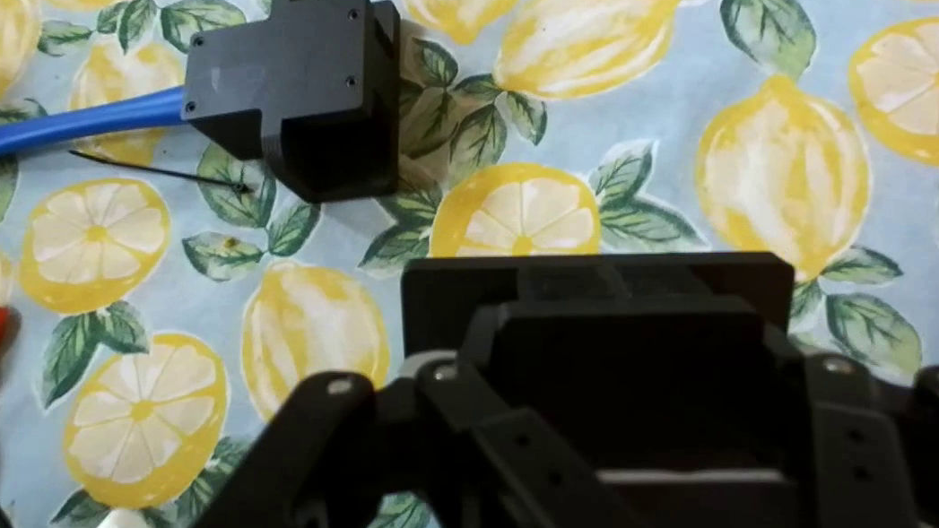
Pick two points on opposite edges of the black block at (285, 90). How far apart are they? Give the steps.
Physical size ≈ 9.6 cm
Edges: (184, 84), (398, 98)
Size in pixels = sqrt((398 - 184)^2 + (98 - 84)^2) = 214 px
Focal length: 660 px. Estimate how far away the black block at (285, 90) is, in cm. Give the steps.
Distance from the camera = focal length * physical size / size in pixels = 660 * 9.6 / 214 = 29.6 cm
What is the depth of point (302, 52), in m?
0.290
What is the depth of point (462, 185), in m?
0.310
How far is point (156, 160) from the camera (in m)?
0.347
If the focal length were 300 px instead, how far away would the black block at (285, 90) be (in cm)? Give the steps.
Distance from the camera = focal length * physical size / size in pixels = 300 * 9.6 / 214 = 13.5 cm
